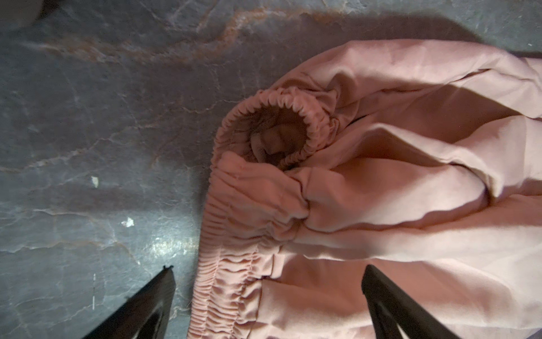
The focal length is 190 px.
proximity winner the point at (402, 325) vs the point at (140, 41): The point at (402, 325)
the point at (70, 174) z-depth: 10.6 cm
depth of the point at (176, 321): 14.3 cm
